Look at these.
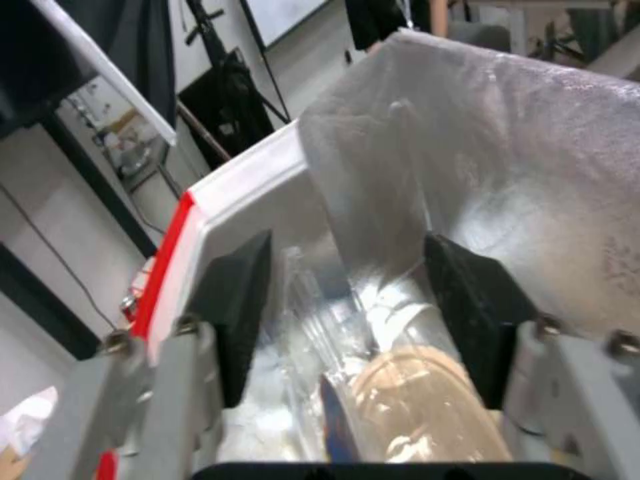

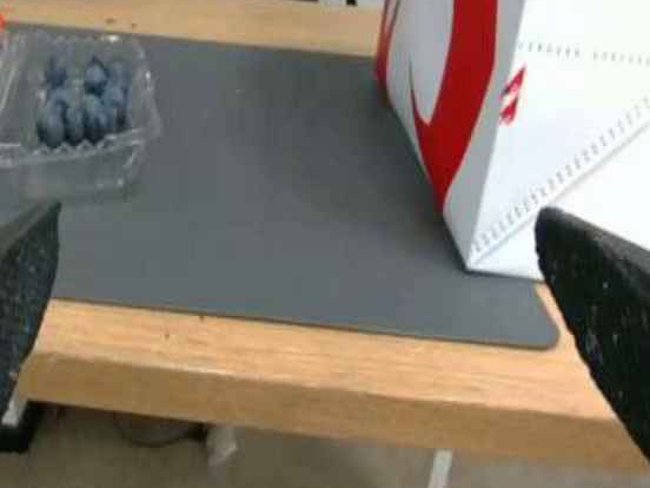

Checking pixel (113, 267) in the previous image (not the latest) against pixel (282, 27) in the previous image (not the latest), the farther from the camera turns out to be pixel (282, 27) in the previous image (not the latest).
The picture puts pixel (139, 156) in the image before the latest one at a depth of 1.6 metres.
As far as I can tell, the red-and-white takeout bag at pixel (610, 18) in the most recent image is 0.3 metres from the camera.
